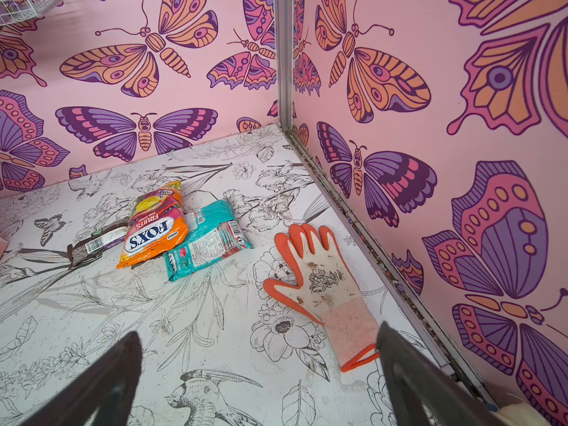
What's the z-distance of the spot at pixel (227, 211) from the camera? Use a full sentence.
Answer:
Along the camera's viewing axis, the spot at pixel (227, 211) is 17.8 inches out.
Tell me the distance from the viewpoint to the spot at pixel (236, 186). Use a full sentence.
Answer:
The distance from the camera to the spot at pixel (236, 186) comes out to 21.5 inches.
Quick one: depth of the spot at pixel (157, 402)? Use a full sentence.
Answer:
From the lens, the spot at pixel (157, 402) is about 11.7 inches away.
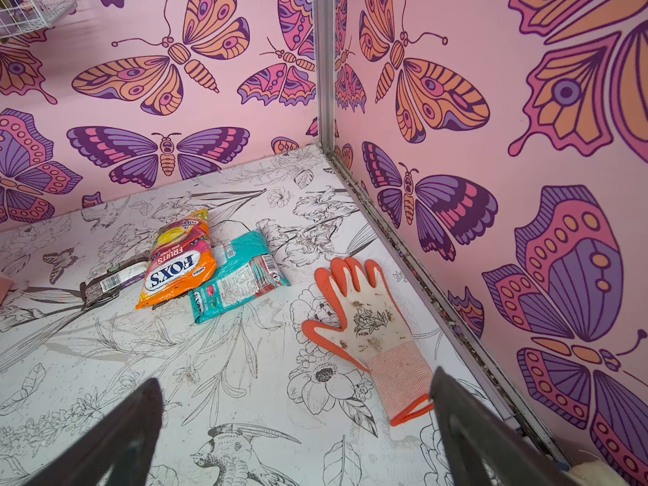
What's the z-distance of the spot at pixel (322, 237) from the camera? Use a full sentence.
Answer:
Along the camera's viewing axis, the spot at pixel (322, 237) is 20.0 inches out.
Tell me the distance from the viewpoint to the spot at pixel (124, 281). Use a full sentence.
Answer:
The distance from the camera to the spot at pixel (124, 281) comes out to 17.2 inches.
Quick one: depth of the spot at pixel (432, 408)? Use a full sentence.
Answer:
From the lens, the spot at pixel (432, 408) is about 12.6 inches away.
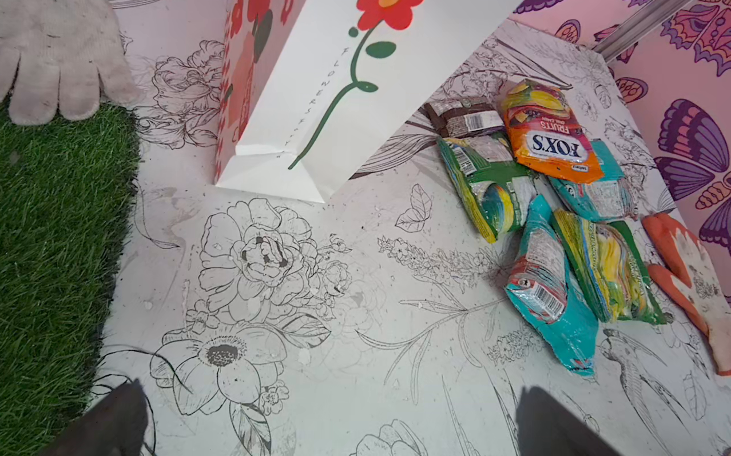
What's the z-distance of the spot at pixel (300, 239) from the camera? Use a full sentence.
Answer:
Along the camera's viewing axis, the spot at pixel (300, 239) is 14.2 inches out.
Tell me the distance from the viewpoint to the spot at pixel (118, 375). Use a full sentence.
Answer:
The distance from the camera to the spot at pixel (118, 375) comes out to 10.2 inches.
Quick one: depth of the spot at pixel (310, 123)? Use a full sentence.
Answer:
From the lens, the spot at pixel (310, 123) is about 10.8 inches away.
